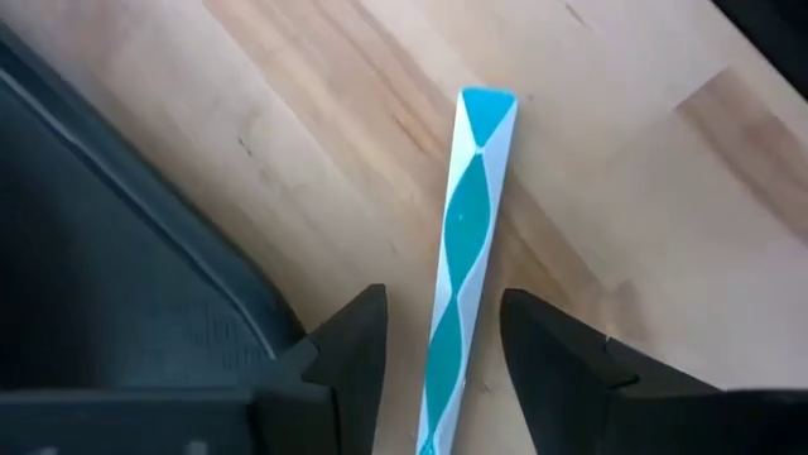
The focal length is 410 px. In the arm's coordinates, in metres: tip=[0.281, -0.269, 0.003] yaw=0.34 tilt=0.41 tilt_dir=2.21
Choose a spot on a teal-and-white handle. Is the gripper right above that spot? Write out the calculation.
Teal-and-white handle: pixel (470, 215)
Going straight down, the gripper lands at: (445, 302)
Error right in the picture ≈ 0.007 m
Error up in the picture ≈ 0.022 m
Picture right, in the arm's axes = (cos(yaw), sin(yaw)) = (cos(0.34), sin(0.34)) = (0.943, 0.333)
Picture up, in the arm's axes = (-sin(yaw), cos(yaw)) = (-0.333, 0.943)
Move = error right × picture right + error up × picture up = 0.007 × (0.943, 0.333) + 0.022 × (-0.333, 0.943) = (-0.001, 0.023) m
New position = tip + move = (0.281, -0.269) + (-0.001, 0.023) = (0.280, -0.246) m
Distance to move = √((-0.001)² + 0.023²) = 0.023 m
Lined up (within 0.02 m)? 0.023 ≥ 0.02, so no
